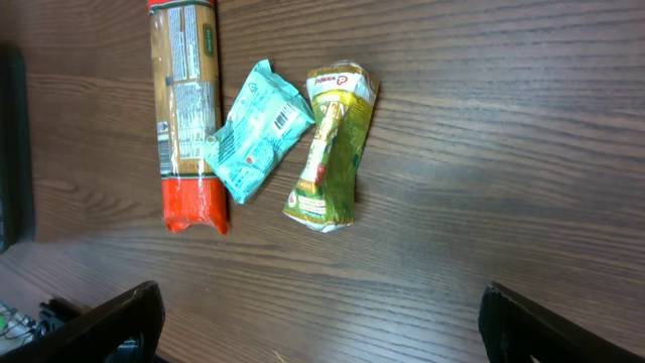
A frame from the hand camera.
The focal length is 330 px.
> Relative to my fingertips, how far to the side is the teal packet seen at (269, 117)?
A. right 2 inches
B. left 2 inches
B.
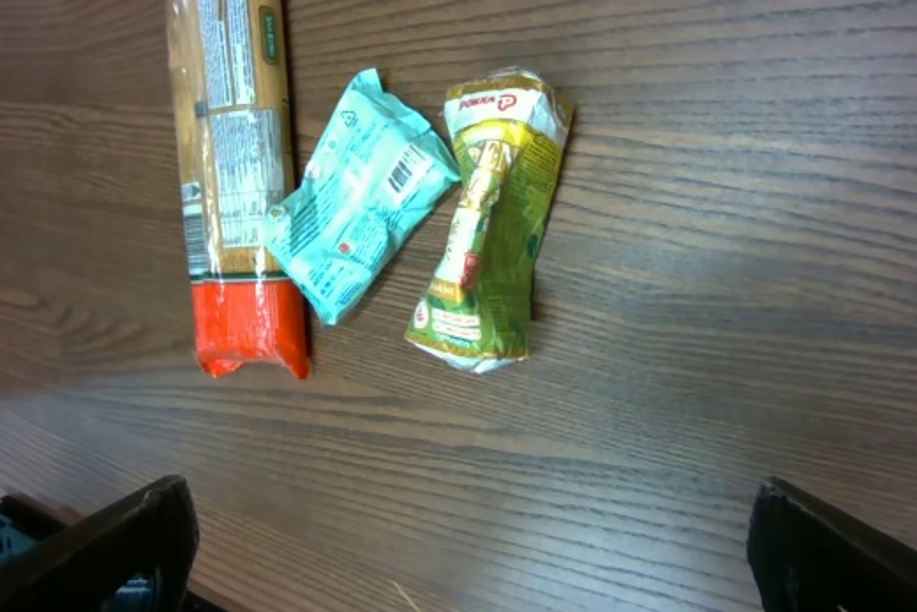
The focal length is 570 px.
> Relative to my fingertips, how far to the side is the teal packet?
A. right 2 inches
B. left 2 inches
B.
